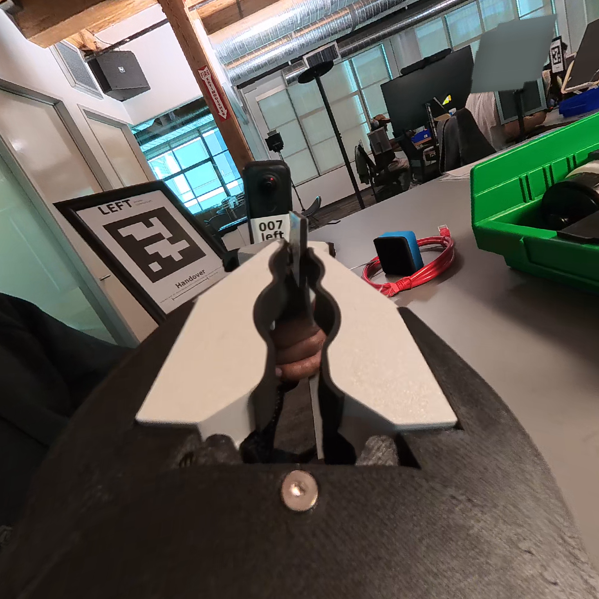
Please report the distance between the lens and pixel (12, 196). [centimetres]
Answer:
202.3 cm
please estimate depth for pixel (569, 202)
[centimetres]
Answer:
25.1 cm
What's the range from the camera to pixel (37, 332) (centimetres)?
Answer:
36.7 cm
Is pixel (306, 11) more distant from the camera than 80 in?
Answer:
yes
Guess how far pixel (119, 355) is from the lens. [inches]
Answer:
16.8 in
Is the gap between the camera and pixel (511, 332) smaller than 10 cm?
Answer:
no
